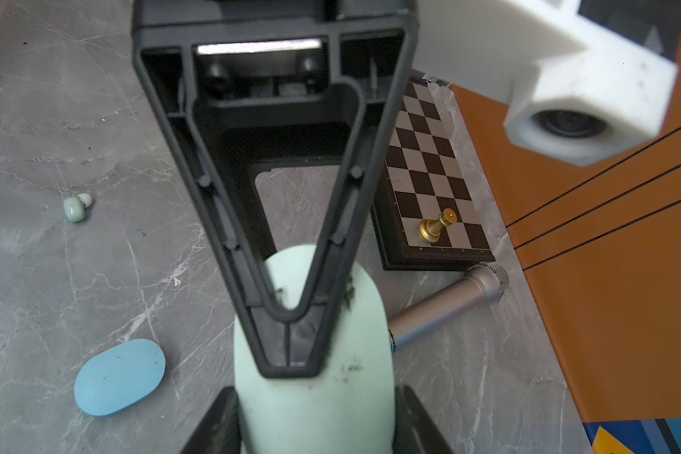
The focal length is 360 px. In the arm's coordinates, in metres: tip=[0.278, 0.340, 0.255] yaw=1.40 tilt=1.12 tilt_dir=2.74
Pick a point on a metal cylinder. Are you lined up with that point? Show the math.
Metal cylinder: at (482, 285)
Going straight down, the gripper lands at: (313, 402)
Error right in the image ≈ 0.323 m
Error up in the image ≈ 0.151 m
Image right, in the arm's axes = (cos(yaw), sin(yaw)) = (cos(1.40), sin(1.40)) = (0.170, 0.985)
Image up, in the arm's axes = (-sin(yaw), cos(yaw)) = (-0.985, 0.170)
Move = error right · image right + error up · image up = 0.323 · (0.170, 0.985) + 0.151 · (-0.985, 0.170) = (-0.094, 0.344) m
New position = tip + move = (0.278, 0.340) + (-0.094, 0.344) = (0.184, 0.684) m
Length of the move = √((-0.094)² + 0.344²) = 0.357 m
Lined up (within 0.02 m)? 0.357 ≥ 0.02, so no
